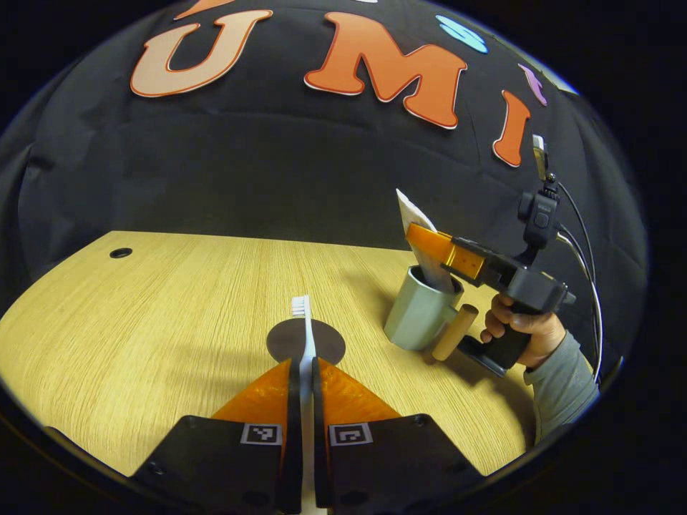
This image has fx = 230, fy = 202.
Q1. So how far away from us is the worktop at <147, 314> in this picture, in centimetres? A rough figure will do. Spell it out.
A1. twenty centimetres

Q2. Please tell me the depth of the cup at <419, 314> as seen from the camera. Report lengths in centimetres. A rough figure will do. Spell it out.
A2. twenty-four centimetres

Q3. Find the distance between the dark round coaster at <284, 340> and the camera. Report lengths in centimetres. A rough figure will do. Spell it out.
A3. twenty-four centimetres

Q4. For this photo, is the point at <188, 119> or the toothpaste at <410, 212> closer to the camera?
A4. the toothpaste at <410, 212>

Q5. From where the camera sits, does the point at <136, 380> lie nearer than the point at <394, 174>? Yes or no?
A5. yes

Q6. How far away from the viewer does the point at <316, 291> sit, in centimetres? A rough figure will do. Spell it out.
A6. thirty-five centimetres

